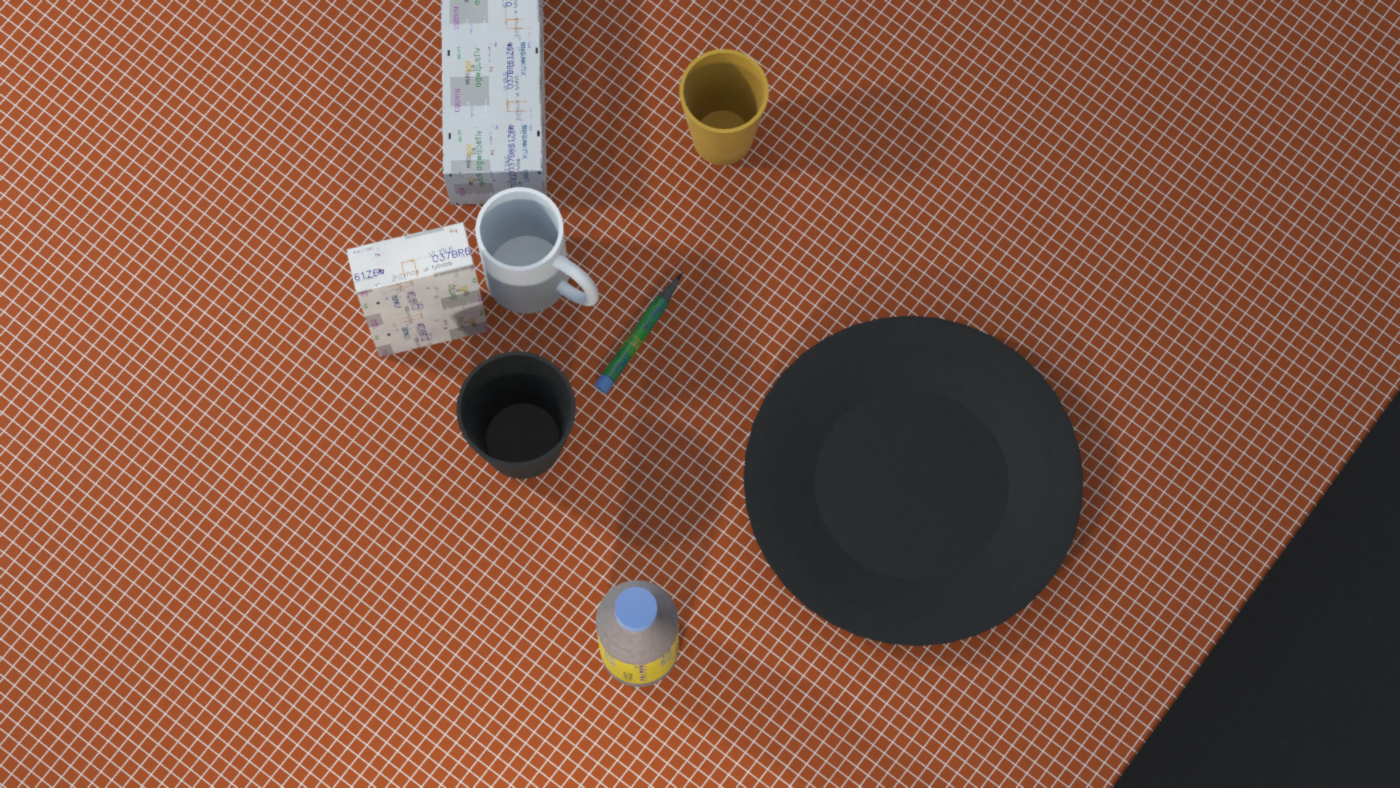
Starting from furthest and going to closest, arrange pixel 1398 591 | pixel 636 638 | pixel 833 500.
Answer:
pixel 1398 591
pixel 833 500
pixel 636 638

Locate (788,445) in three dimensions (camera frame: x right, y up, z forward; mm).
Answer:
(68, -40, 2325)

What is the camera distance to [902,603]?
2.294m

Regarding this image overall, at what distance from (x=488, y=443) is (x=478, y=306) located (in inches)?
4.41

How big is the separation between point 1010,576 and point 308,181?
63.4cm

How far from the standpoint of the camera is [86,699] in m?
2.283

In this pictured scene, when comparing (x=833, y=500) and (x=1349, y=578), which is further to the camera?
(x=1349, y=578)

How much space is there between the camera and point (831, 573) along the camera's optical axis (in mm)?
2300

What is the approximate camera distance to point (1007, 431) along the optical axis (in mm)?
2334

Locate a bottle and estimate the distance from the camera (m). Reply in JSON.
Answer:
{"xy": [638, 633], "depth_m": 2.159}

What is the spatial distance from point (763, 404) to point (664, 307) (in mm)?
112

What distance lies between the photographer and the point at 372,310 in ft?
7.347

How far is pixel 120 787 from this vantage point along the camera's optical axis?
2.266m

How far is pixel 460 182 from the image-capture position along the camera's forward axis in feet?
7.670

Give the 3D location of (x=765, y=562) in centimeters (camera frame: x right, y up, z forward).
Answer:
(5.0, -12.9, 231.3)

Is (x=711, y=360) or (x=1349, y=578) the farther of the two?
(x=1349, y=578)

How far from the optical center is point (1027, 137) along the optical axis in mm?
2405

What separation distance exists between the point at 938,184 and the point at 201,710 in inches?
27.73

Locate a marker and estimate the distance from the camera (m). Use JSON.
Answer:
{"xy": [636, 338], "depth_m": 2.347}
